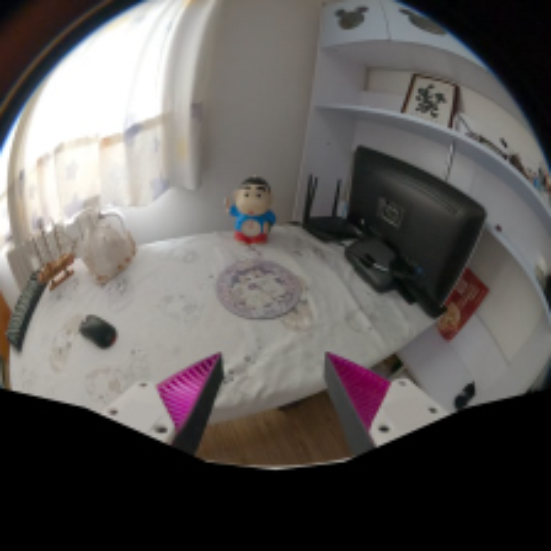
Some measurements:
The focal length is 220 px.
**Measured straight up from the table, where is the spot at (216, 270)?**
0.000 m

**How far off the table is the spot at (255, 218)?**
0.101 m

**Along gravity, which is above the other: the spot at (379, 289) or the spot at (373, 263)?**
the spot at (373, 263)

